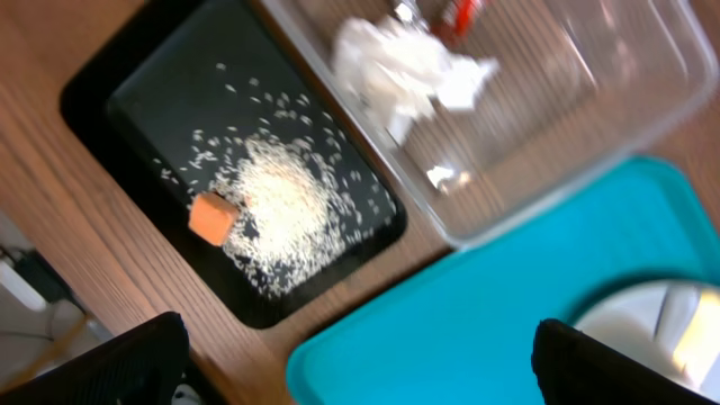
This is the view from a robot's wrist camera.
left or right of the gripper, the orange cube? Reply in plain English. To bring the tool in line with the orange cube, nudge it left.
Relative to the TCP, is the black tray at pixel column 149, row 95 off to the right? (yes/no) no
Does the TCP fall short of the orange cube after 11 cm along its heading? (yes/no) yes
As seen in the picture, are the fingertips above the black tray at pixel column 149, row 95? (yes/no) No.
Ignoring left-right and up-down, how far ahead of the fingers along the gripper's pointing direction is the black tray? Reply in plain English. The gripper's remaining advance to be level with the black tray is 26.7 cm.
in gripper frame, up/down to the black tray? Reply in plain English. In the end effector's frame, the black tray's up/down displacement from the approach line is 1.6 cm up.
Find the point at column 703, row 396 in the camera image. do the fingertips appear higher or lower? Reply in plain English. In the camera image, the fingertips appear higher than the point at column 703, row 396.
